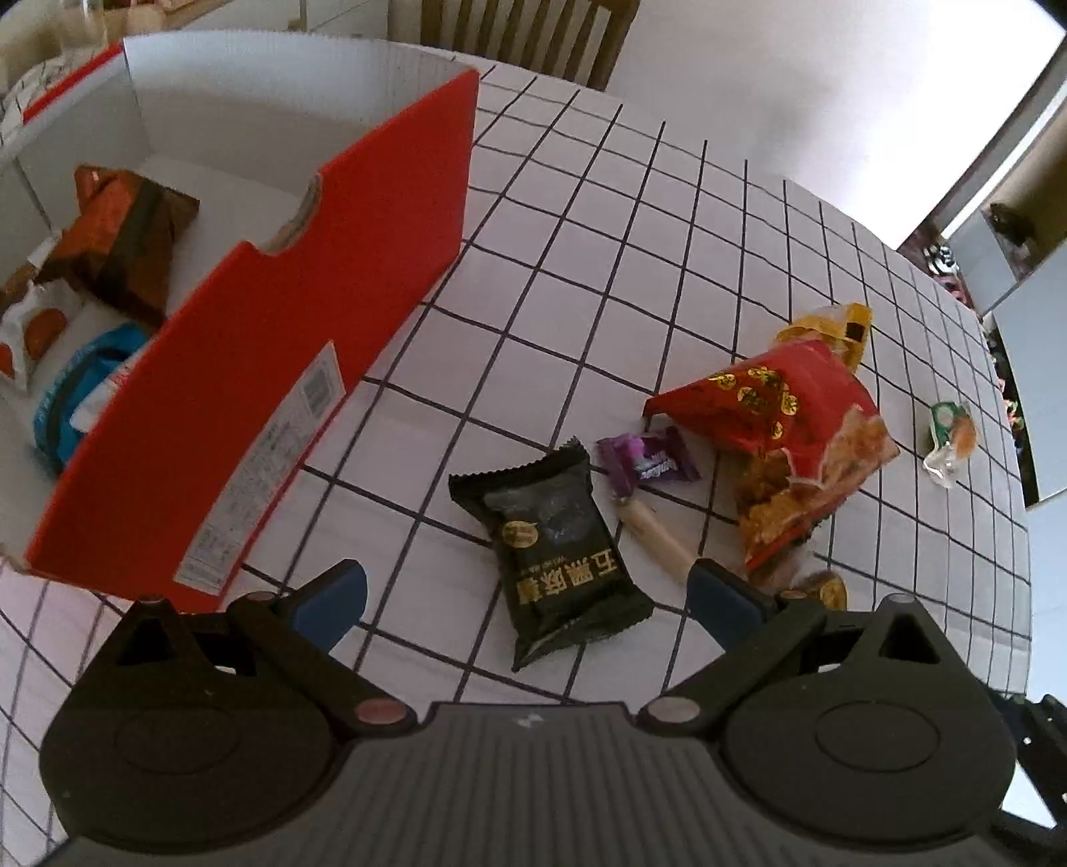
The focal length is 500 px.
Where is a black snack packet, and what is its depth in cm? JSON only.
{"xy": [568, 588], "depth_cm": 15.8}
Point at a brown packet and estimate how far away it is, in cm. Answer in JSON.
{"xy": [146, 209], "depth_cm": 16.6}
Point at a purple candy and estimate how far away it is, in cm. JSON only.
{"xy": [631, 459], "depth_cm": 19.7}
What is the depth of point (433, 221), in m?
0.185
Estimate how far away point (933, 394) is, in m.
0.276
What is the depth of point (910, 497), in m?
0.234
